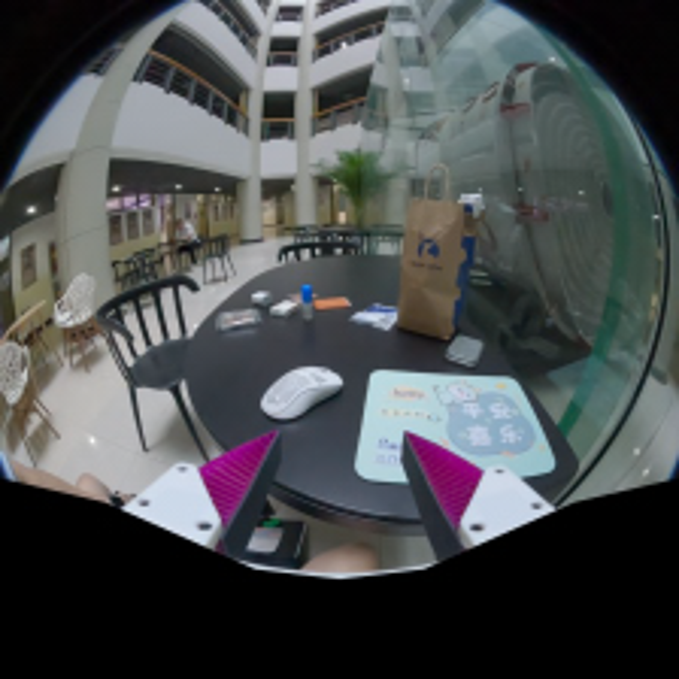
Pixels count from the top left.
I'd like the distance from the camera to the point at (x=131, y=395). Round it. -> approximately 96 cm
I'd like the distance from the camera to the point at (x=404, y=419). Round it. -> approximately 33 cm
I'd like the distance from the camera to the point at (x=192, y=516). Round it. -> approximately 6 cm
